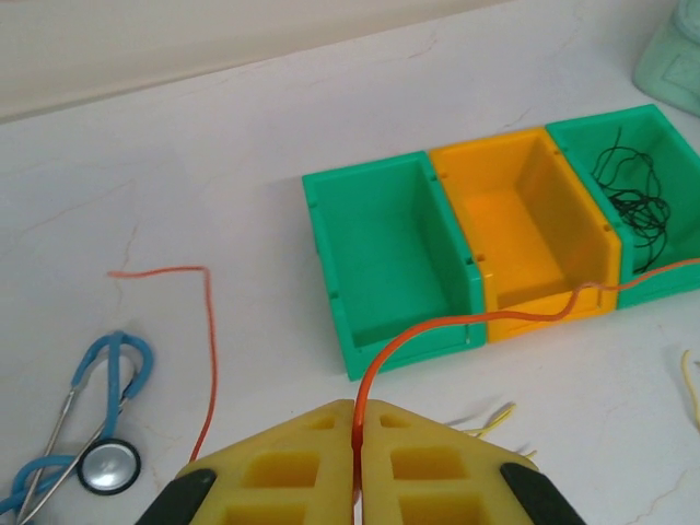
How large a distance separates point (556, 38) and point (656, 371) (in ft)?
1.541

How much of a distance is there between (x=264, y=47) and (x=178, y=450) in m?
0.521

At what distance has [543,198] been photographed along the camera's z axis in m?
0.428

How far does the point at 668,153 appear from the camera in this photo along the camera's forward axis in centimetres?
41.1

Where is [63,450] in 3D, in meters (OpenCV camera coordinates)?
(-0.238, 0.157, 0.354)

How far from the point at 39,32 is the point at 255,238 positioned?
0.368 m

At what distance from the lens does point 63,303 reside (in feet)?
1.389

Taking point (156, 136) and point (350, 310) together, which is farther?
point (156, 136)

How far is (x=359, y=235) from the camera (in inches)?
17.56

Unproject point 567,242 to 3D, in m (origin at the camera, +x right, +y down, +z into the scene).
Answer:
(0.204, -0.018, 0.404)

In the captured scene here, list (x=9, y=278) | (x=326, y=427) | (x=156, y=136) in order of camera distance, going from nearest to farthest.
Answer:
(x=326, y=427) → (x=9, y=278) → (x=156, y=136)

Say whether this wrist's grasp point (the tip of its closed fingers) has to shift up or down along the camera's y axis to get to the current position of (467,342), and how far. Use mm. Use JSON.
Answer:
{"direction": "down", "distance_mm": 33}

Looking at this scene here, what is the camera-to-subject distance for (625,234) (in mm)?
352

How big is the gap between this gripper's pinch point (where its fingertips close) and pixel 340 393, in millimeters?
294

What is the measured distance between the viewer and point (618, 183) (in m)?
0.454

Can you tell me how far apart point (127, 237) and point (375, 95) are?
0.344m

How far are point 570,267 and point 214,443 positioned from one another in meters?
0.358

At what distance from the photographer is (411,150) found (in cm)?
50.9

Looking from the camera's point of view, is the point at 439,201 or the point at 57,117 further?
the point at 57,117

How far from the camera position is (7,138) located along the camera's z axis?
21.08 inches

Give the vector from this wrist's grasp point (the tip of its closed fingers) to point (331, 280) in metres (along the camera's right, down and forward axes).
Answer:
(-0.016, -0.020, 0.248)

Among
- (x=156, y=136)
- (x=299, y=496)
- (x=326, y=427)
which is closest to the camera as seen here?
(x=299, y=496)

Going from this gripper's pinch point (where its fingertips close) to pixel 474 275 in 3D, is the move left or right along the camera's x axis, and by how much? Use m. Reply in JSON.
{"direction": "right", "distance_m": 0.096}

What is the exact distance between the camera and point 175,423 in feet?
1.202

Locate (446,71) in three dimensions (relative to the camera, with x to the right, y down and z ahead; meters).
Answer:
(0.129, -0.255, 0.574)

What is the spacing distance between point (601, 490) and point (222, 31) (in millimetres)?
653

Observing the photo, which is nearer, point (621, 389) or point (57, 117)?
point (621, 389)
